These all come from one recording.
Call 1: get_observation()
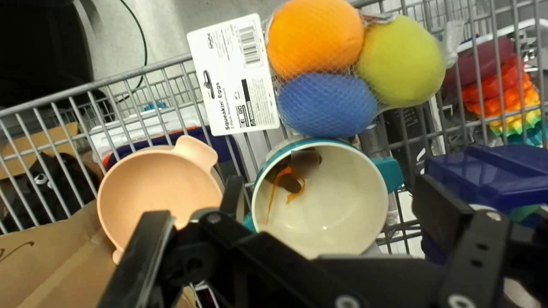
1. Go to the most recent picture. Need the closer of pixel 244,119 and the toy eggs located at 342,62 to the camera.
The toy eggs located at 342,62.
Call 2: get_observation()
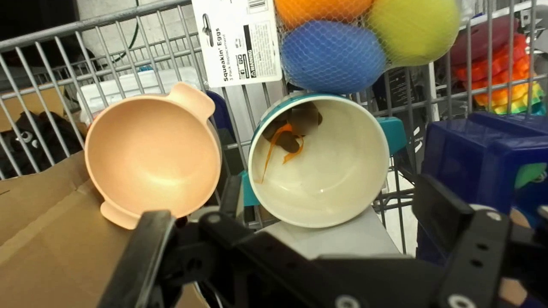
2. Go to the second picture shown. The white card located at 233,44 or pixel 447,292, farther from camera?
The white card located at 233,44.
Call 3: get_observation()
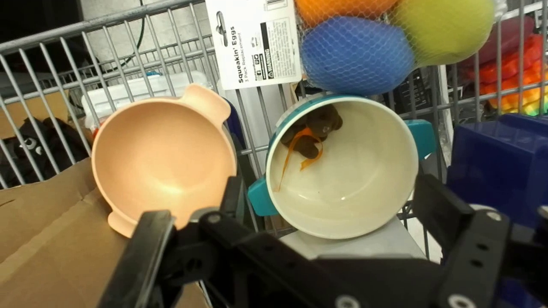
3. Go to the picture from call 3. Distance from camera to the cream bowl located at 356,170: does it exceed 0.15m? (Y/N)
Y.
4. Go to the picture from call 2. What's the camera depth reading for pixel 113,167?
0.309m.
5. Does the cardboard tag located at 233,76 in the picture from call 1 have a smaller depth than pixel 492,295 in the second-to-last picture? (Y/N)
N.
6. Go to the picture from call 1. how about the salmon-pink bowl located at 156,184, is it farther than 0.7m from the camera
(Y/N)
N.
